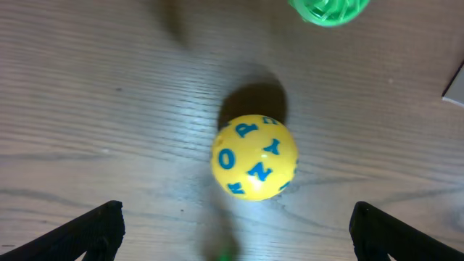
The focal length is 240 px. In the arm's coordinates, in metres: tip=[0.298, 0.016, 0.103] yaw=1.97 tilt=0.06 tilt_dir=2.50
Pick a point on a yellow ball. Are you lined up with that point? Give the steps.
Yellow ball: at (254, 149)
Going straight down, the gripper lands at: (227, 136)
Error right in the image: about 0.016 m
Error up in the image: about -0.003 m
Image right, in the arm's axes = (cos(yaw), sin(yaw)) = (cos(1.97), sin(1.97)) = (-0.389, 0.921)
Image up, in the arm's axes = (-sin(yaw), cos(yaw)) = (-0.921, -0.389)
Move = error right * image right + error up * image up = 0.016 * (-0.389, 0.921) + (-0.003) * (-0.921, -0.389) = (-0.003, 0.016) m
Target = tip + move = (0.298, 0.016) + (-0.003, 0.016) = (0.295, 0.032) m
Distance to move = sqrt((-0.003)^2 + 0.016^2) = 0.016 m
Lined up (within 0.02 m)? 0.016 < 0.02, so yes
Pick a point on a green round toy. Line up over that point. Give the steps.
Green round toy: at (329, 13)
Going straight down, the gripper lands at: (227, 136)
Error right in the image: about 0.064 m
Error up in the image: about 0.078 m
Image right, in the arm's axes = (cos(yaw), sin(yaw)) = (cos(1.97), sin(1.97)) = (-0.389, 0.921)
Image up, in the arm's axes = (-sin(yaw), cos(yaw)) = (-0.921, -0.389)
Move = error right * image right + error up * image up = 0.064 * (-0.389, 0.921) + 0.078 * (-0.921, -0.389) = (-0.097, 0.029) m
Target = tip + move = (0.298, 0.016) + (-0.097, 0.029) = (0.201, 0.045) m
Distance to move = sqrt((-0.097)^2 + 0.029^2) = 0.101 m
Lined up already (within 0.02 m)? 0.101 >= 0.02, so no
